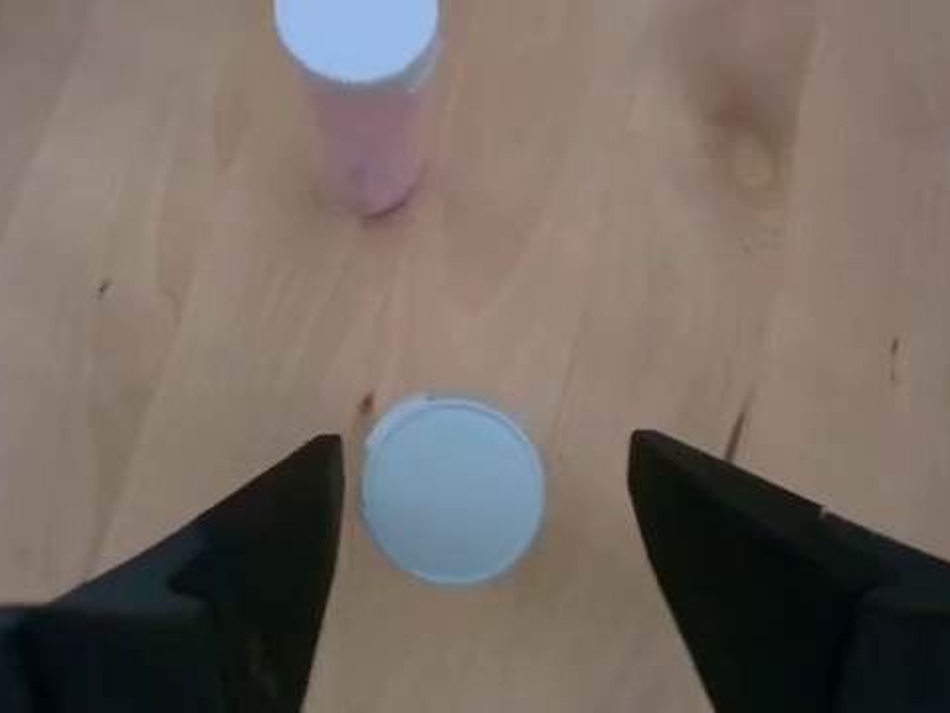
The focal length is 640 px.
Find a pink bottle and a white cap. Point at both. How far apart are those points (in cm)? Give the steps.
Pink bottle: pixel (363, 42), depth ≈ 9.5 cm
White cap: pixel (456, 478), depth ≈ 8.8 cm
Difference in the image plane ≈ 6.5 cm
Depth difference = 9.5 − 8.8 = 0.7 cm
Distance = √(difference in the image plane² + depth difference²) = √(6.5² + 0.7²) = 6.5 cm
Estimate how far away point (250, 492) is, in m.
0.08
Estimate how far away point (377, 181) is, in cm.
13.8
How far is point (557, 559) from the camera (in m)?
0.15
